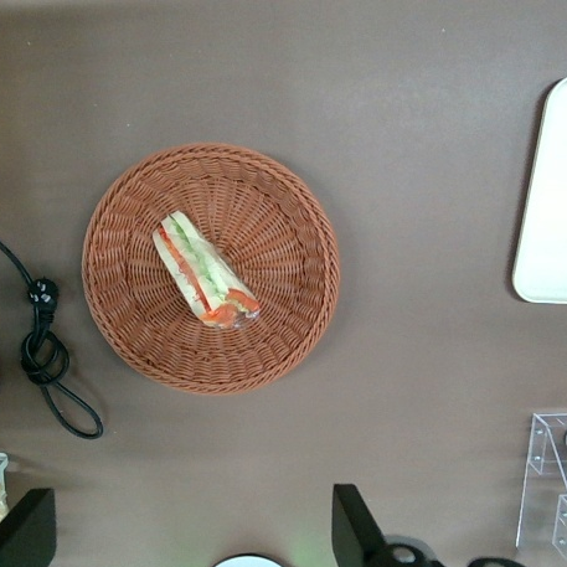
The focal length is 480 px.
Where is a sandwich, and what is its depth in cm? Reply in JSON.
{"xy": [204, 271], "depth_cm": 51.6}
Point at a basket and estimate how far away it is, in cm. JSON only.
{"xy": [284, 186], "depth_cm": 53.9}
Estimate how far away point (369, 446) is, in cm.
65.8
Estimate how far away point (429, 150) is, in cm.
56.9
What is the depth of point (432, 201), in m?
0.583
